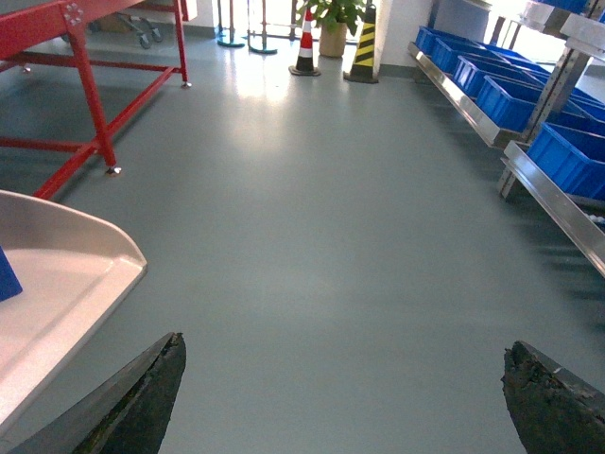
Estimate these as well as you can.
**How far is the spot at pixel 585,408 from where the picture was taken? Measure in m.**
The camera is 0.071 m from the spot at pixel 585,408.

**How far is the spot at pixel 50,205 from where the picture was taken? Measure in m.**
The camera is 0.282 m from the spot at pixel 50,205.

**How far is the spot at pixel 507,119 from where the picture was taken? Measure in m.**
The camera is 2.085 m from the spot at pixel 507,119.

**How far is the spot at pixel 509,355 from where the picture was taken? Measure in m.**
The camera is 0.123 m from the spot at pixel 509,355.

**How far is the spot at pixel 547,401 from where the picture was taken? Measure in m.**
The camera is 0.082 m from the spot at pixel 547,401.

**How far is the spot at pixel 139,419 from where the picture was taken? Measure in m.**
The camera is 0.077 m from the spot at pixel 139,419.

